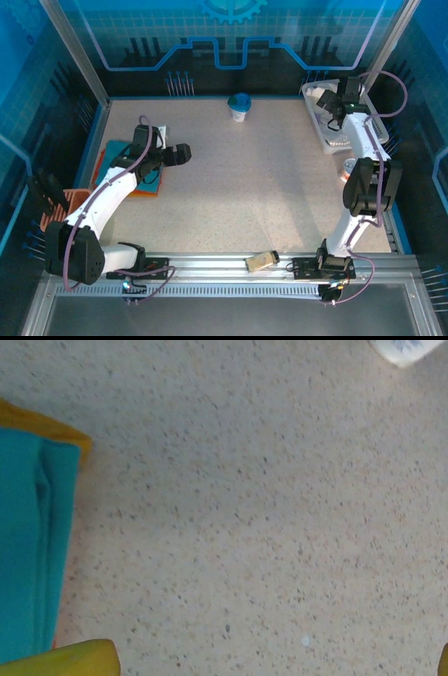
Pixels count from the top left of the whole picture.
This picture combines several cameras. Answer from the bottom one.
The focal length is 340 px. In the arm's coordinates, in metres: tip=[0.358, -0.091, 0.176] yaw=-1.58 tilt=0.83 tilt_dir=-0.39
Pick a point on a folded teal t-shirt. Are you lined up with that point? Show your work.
Folded teal t-shirt: at (23, 544)
Where the gripper would land if it went straight down: (190, 643)
Error right in the picture ≈ -0.092 m
Error up in the picture ≈ 0.046 m
Picture right, in the arm's axes = (cos(yaw), sin(yaw)) = (cos(-1.58), sin(-1.58)) = (-0.009, -1.000)
Picture up, in the arm's axes = (-sin(yaw), cos(yaw)) = (1.000, -0.009)
Move = error right · picture right + error up · picture up = -0.092 · (-0.009, -1.000) + 0.046 · (1.000, -0.009) = (0.047, 0.092) m
Target = tip + move = (0.358, -0.091) + (0.047, 0.092) = (0.405, 0.001) m
Distance to move = √(0.047² + 0.092²) = 0.103 m
Lined up (within 0.02 m)? 0.103 ≥ 0.02, so no
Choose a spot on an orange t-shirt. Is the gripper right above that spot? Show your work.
Orange t-shirt: at (40, 423)
Where the gripper would land if it went straight down: (190, 643)
Error right in the picture ≈ -0.111 m
Error up in the picture ≈ 0.138 m
Picture right, in the arm's axes = (cos(yaw), sin(yaw)) = (cos(-1.58), sin(-1.58)) = (-0.009, -1.000)
Picture up, in the arm's axes = (-sin(yaw), cos(yaw)) = (1.000, -0.009)
Move = error right · picture right + error up · picture up = -0.111 · (-0.009, -1.000) + 0.138 · (1.000, -0.009) = (0.139, 0.110) m
Target = tip + move = (0.358, -0.091) + (0.139, 0.110) = (0.497, 0.019) m
Distance to move = √(0.139² + 0.110²) = 0.177 m
Lined up (within 0.02 m)? 0.177 ≥ 0.02, so no
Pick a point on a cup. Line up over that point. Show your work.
Cup: at (412, 340)
Where the gripper would land if it went straight down: (190, 643)
Error right in the picture ≈ 0.188 m
Error up in the picture ≈ 0.290 m
Picture right, in the arm's axes = (cos(yaw), sin(yaw)) = (cos(-1.58), sin(-1.58)) = (-0.009, -1.000)
Picture up, in the arm's axes = (-sin(yaw), cos(yaw)) = (1.000, -0.009)
Move = error right · picture right + error up · picture up = 0.188 · (-0.009, -1.000) + 0.290 · (1.000, -0.009) = (0.288, -0.191) m
Target = tip + move = (0.358, -0.091) + (0.288, -0.191) = (0.646, -0.282) m
Distance to move = √(0.288² + (-0.191)²) = 0.346 m
Already lined up (within 0.02 m)? 0.346 ≥ 0.02, so no
